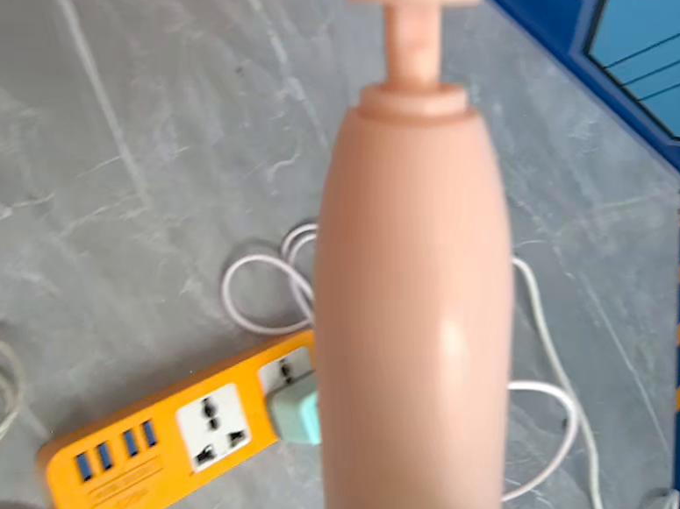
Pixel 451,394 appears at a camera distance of 6cm.
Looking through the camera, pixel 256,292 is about 40cm away.
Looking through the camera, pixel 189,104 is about 39cm away.
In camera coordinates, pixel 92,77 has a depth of 36cm.
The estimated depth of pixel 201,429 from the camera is 34cm.
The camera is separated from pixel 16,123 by 34cm.
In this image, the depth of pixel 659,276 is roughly 67cm.
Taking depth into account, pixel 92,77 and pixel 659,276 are 63cm apart.
